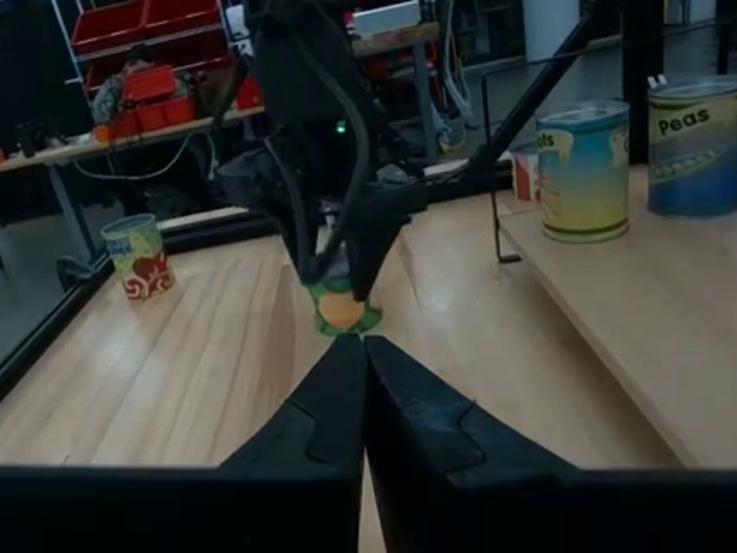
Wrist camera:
Depth reading at pixel (47, 222)?
Pixel (47, 222) sits about 4.40 m away.
What depth would a depth sensor at the camera report for pixel (653, 325)?
Looks like 0.35 m.
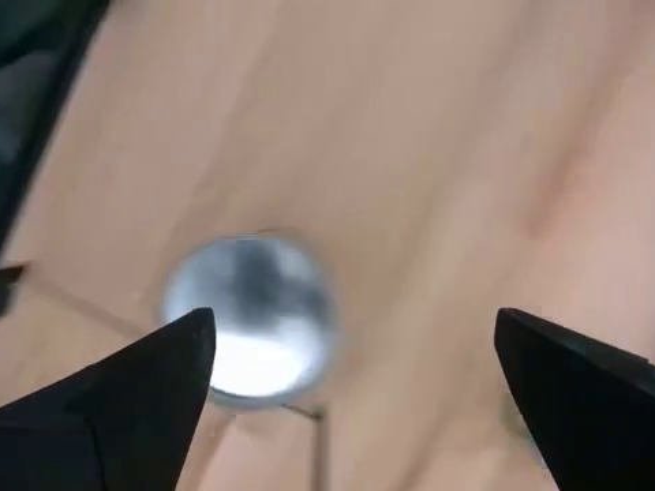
Depth reading at pixel (33, 37)?
Pixel (33, 37) sits about 0.30 m away.
What depth would a depth sensor at the camera report for pixel (437, 29)?
Looks like 0.27 m.
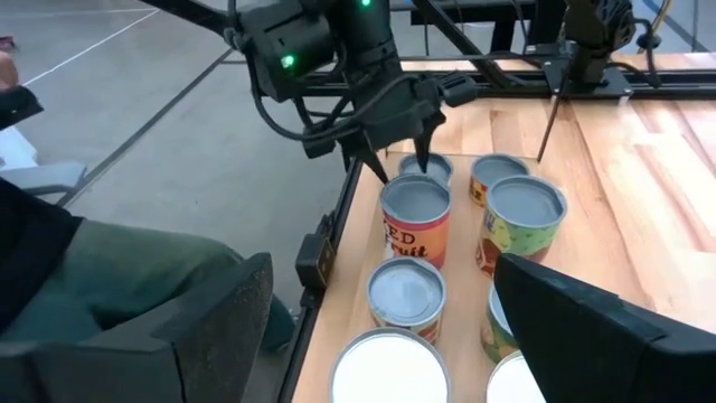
Depth reading at pixel (659, 305)?
Pixel (659, 305) sits about 0.36 m away.
What depth would a depth sensor at the camera report for pixel (335, 159)?
Looks like 1.93 m.
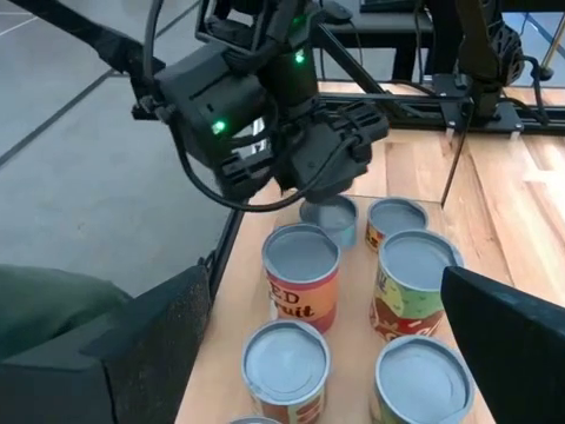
Depth reading at pixel (133, 186)?
Pixel (133, 186) sits about 1.93 m away.
What depth would a depth sensor at the camera report for pixel (133, 320)?
Looks like 0.07 m.
